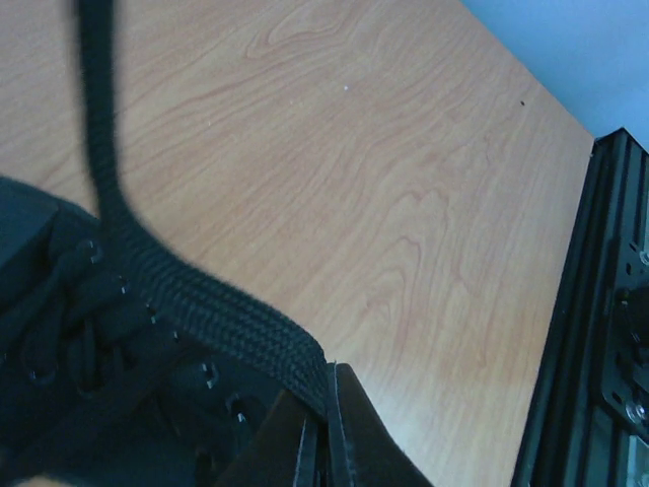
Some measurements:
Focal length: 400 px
> Quick one: the black frame rail at (583, 325) nearer the lens than the spot at (384, 290)?
No.
> Please determine how far apart the black frame rail at (583, 325) and the spot at (104, 259) are. Tell me briefly.
Estimated: 37.0 centimeters.
> Tell me which of the spot at (104, 259) and the spot at (510, 446) sits nearer to the lens. Tell me briefly.
The spot at (104, 259) is closer.
> Is the spot at (210, 446) out past 9 centimeters from the camera?
Yes.
> Camera-to-spot at (260, 14) range? Tell me briefly.
Approximately 31.1 centimeters.
